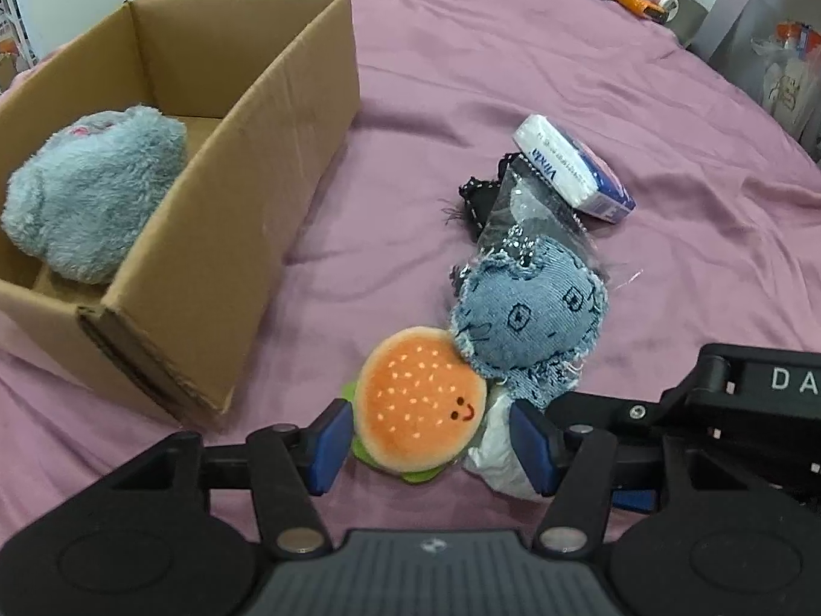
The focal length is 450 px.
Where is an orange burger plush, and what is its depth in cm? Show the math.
Position in the image: (416, 395)
Edge pixels: (392, 474), (445, 329)
Size in pixels = sqrt((445 - 392)^2 + (474 - 329)^2) = 154 px
True size ≈ 5.6 cm
Depth = focal length * true size / size in pixels = 450 * 5.6 / 154 = 16.4 cm
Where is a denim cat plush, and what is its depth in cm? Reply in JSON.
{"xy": [526, 312], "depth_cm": 15.7}
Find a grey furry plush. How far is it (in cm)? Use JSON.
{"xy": [92, 196], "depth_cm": 14.5}
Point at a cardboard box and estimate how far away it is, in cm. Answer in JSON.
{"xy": [245, 212], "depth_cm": 14.0}
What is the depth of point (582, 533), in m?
0.060
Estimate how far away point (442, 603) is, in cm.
4.7
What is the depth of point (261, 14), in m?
0.192
